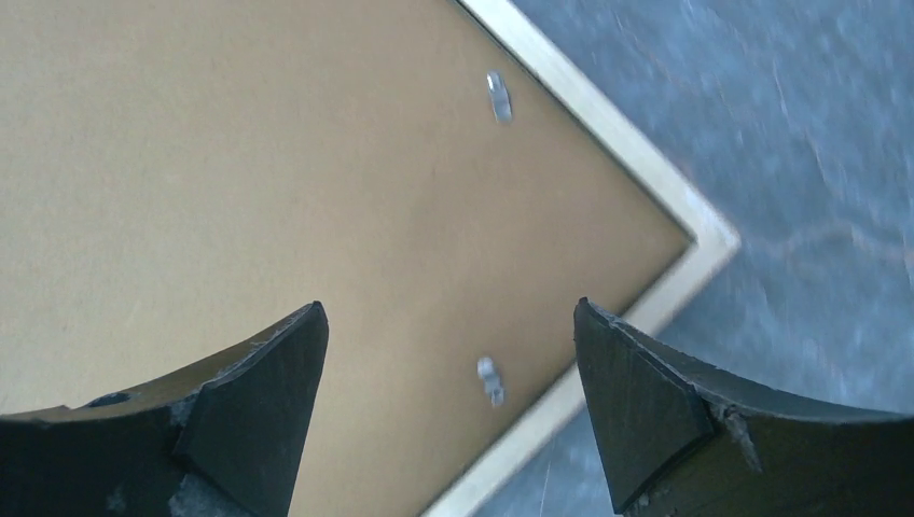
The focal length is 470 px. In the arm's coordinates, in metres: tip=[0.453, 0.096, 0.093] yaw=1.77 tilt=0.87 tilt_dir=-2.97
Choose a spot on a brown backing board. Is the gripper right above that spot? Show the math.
Brown backing board: pixel (267, 162)
Going straight down, the gripper lands at: (447, 292)
Offset right in the picture ≈ -0.084 m
Offset up in the picture ≈ 0.063 m
Picture right, in the arm's axes = (cos(yaw), sin(yaw)) = (cos(1.77), sin(1.77)) = (-0.198, 0.980)
Picture up, in the arm's axes = (-sin(yaw), cos(yaw)) = (-0.980, -0.198)
Move = offset right · picture right + offset up · picture up = -0.084 · (-0.198, 0.980) + 0.063 · (-0.980, -0.198) = (-0.045, -0.095) m
New position = tip + move = (0.453, 0.096) + (-0.045, -0.095) = (0.408, 0.001) m
Distance to move = √((-0.045)² + (-0.095)²) = 0.105 m
Lined up (within 0.02 m)? 0.105 ≥ 0.02, so no
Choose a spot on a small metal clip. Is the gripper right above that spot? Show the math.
Small metal clip: pixel (486, 371)
Going straight down, the gripper lands at: (447, 292)
Offset right in the picture ≈ 0.020 m
Offset up in the picture ≈ -0.039 m
Picture right, in the arm's axes = (cos(yaw), sin(yaw)) = (cos(1.77), sin(1.77)) = (-0.198, 0.980)
Picture up, in the arm's axes = (-sin(yaw), cos(yaw)) = (-0.980, -0.198)
Move = offset right · picture right + offset up · picture up = 0.020 · (-0.198, 0.980) + (-0.039) · (-0.980, -0.198) = (0.034, 0.027) m
New position = tip + move = (0.453, 0.096) + (0.034, 0.027) = (0.487, 0.123) m
Distance to move = √(0.034² + 0.027²) = 0.043 m
Lined up (within 0.02 m)? 0.043 ≥ 0.02, so no
